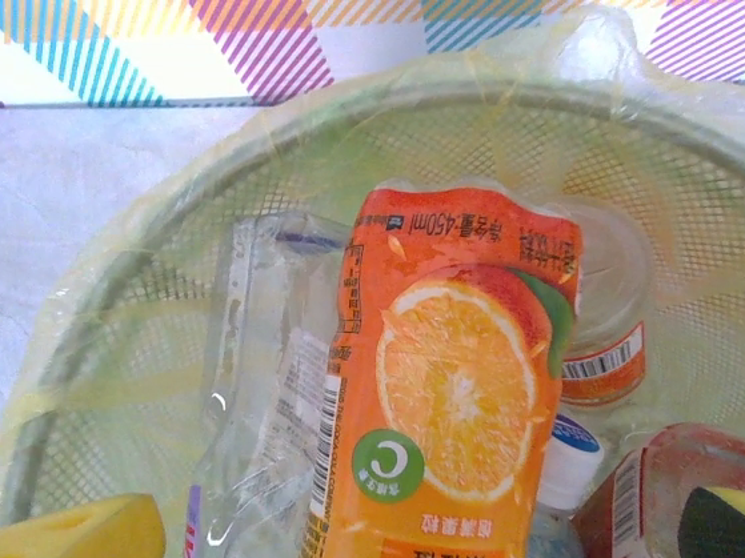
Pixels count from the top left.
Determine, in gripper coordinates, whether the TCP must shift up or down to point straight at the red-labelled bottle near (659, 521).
You'd move down.
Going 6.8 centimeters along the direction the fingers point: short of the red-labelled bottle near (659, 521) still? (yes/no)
no
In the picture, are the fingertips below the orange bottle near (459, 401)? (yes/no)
Yes.
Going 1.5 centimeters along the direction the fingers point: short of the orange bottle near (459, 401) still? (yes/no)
yes
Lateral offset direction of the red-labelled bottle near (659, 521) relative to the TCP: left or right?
From what I can see, right.
